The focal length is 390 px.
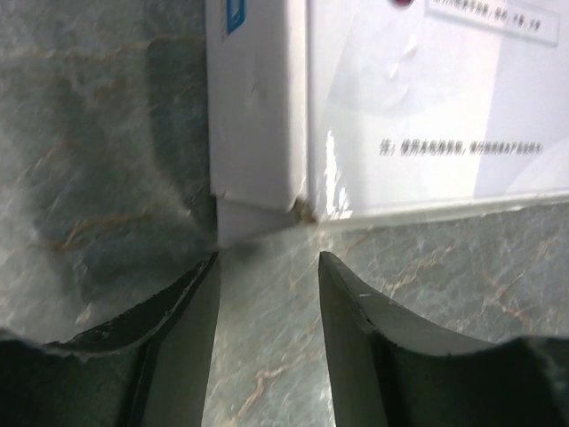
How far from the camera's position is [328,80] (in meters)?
0.10

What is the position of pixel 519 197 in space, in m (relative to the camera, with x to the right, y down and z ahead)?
(0.088, -0.006, 0.145)

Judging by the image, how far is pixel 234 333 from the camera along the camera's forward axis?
0.527 ft

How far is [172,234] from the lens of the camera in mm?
142

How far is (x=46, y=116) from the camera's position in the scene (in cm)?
11.8

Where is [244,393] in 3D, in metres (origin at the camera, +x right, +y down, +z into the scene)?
(-0.018, 0.079, 0.167)

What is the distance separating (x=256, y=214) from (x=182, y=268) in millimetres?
45

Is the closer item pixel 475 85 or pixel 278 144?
pixel 278 144

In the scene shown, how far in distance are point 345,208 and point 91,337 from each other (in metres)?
0.07

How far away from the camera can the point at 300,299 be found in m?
0.18

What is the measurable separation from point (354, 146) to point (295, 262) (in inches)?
3.25

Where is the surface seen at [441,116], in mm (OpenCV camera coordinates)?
(47, -29, 117)

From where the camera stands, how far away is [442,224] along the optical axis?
0.22m

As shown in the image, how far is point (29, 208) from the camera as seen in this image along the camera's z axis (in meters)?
0.12

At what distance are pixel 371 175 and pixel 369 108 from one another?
1.8cm

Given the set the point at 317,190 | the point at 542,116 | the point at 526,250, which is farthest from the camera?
the point at 526,250

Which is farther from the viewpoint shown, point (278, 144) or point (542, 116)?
point (542, 116)

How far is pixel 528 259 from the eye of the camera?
27.3 cm

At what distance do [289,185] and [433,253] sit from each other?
5.95 inches

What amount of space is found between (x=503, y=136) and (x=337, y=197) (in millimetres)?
75

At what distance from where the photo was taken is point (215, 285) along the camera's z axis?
131 mm

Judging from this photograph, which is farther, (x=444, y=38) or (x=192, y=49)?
(x=192, y=49)

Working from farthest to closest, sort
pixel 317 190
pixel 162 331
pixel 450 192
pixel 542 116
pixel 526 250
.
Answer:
pixel 526 250 > pixel 542 116 > pixel 450 192 > pixel 317 190 > pixel 162 331
